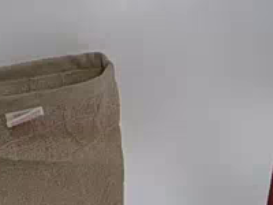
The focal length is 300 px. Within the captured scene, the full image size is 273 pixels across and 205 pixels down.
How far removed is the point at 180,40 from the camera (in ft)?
1.144

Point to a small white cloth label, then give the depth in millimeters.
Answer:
(25,116), 211 millimeters

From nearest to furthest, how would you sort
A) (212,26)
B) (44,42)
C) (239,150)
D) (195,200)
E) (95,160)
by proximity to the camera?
(44,42) < (95,160) < (212,26) < (195,200) < (239,150)

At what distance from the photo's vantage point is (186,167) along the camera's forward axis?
40.9cm

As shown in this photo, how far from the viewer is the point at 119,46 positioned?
0.953 feet

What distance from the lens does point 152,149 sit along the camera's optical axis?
0.354 meters

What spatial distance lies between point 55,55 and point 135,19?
9.5cm

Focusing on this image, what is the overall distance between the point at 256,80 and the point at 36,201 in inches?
14.60

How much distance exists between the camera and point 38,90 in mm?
217

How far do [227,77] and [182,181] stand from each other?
0.501 feet

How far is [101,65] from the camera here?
0.799 ft

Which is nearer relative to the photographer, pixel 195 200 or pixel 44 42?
pixel 44 42

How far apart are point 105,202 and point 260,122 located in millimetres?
325

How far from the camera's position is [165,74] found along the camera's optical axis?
34.4 centimetres

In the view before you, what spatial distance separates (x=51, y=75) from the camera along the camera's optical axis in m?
0.227

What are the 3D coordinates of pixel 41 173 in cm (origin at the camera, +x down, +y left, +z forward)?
(6.0, 8.1, 24.2)

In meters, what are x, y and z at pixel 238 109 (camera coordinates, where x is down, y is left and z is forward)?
(0.011, -0.145, 0.464)

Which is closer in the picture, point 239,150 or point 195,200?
point 195,200
